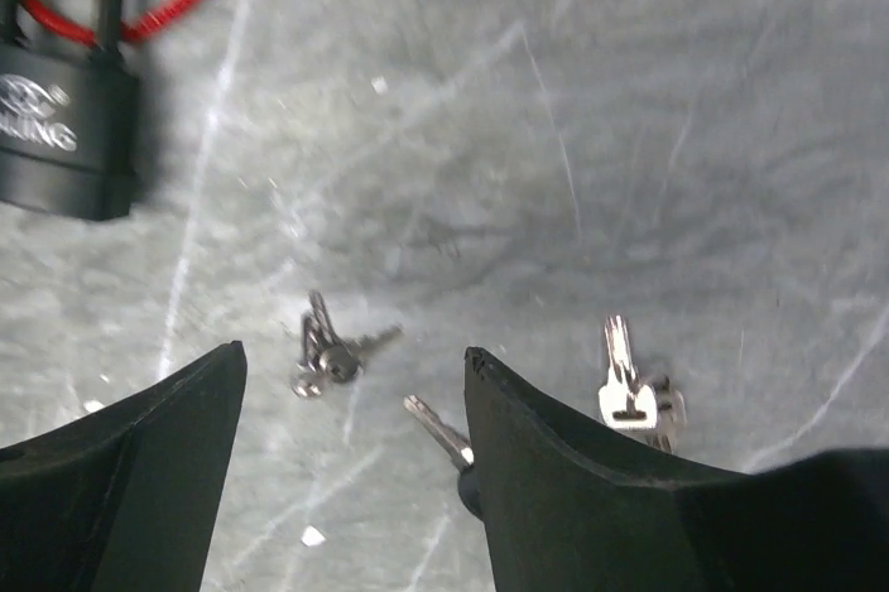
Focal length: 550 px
Prompt: To give the key located at (448, 437) more sideways clearance from the black KAIJING padlock, which way should the key located at (448, 437) be slid in the image, right or left?
Response: right

Prompt: If the black KAIJING padlock tows the key located at (448, 437) behind it, which way is the pair heading in the image, right or left?
Response: left

